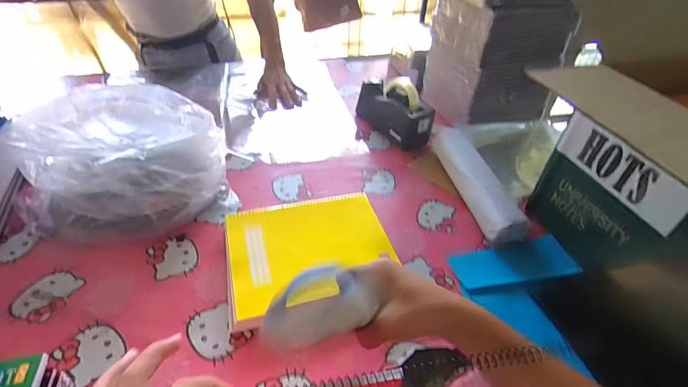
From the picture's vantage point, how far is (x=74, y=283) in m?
0.564

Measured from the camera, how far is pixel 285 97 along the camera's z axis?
984mm

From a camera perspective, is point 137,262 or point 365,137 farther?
point 365,137

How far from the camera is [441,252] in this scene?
651 mm

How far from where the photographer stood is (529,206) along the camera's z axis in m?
0.726

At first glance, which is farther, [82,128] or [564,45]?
[564,45]

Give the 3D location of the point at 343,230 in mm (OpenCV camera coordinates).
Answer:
(-1, 61, 627)

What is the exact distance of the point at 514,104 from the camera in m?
1.008

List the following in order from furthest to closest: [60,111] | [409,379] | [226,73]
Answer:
[226,73], [60,111], [409,379]

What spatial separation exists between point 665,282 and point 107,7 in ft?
6.145

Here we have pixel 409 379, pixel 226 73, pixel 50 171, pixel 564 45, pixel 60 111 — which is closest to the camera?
pixel 409 379

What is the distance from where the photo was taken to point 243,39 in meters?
1.531

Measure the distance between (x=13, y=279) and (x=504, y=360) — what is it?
67.3cm

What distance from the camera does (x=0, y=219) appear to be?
0.617m

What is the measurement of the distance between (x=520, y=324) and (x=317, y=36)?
5.356 feet

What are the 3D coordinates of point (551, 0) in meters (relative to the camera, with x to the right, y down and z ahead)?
(0.472, -0.438, 0.857)

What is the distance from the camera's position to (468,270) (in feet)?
2.034

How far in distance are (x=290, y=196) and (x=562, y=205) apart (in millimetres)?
491

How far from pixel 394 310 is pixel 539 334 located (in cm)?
32.5

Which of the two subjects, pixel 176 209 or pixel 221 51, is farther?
pixel 221 51

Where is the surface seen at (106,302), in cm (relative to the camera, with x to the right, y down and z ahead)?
(-34.2, 15.8, 54.4)

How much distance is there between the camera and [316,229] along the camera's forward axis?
2.048 feet

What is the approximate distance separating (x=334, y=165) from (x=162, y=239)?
369 millimetres
